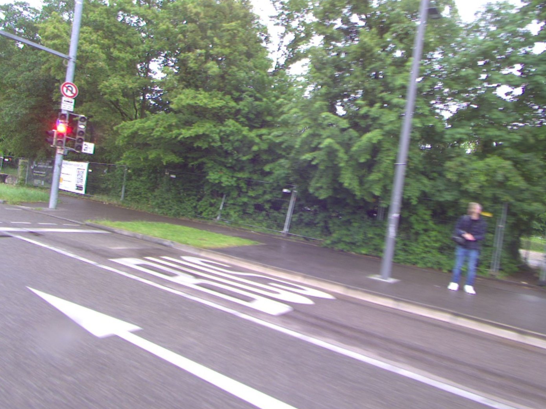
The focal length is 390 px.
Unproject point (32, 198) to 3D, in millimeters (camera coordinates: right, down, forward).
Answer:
(-10540, -275, 17581)

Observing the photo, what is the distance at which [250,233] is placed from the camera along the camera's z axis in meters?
15.0

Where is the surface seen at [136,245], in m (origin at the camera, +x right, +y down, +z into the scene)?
(-3.40, 1.00, 9.87)

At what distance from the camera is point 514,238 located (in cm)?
1150

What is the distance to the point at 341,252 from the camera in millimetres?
12662

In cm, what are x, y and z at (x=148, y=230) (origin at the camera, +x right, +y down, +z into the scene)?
(-384, 78, 1221)

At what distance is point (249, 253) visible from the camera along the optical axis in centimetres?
1005

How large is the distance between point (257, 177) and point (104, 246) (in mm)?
7868

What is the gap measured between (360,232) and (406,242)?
1441mm

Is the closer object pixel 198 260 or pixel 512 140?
pixel 198 260

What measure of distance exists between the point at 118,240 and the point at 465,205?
947 cm

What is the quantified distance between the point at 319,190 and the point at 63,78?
13.1 m

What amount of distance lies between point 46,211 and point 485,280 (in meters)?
15.2

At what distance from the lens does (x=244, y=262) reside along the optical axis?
29.7ft

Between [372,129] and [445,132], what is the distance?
210 centimetres

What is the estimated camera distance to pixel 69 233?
1036 cm

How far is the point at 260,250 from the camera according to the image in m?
10.7

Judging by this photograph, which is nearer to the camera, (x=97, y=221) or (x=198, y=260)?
(x=198, y=260)

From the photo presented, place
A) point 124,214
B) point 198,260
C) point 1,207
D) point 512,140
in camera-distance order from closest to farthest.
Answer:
point 198,260, point 512,140, point 1,207, point 124,214

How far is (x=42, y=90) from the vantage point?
21.9 m

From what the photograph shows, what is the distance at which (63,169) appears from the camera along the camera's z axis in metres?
23.9

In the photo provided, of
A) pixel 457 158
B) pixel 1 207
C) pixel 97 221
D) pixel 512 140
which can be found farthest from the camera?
pixel 1 207
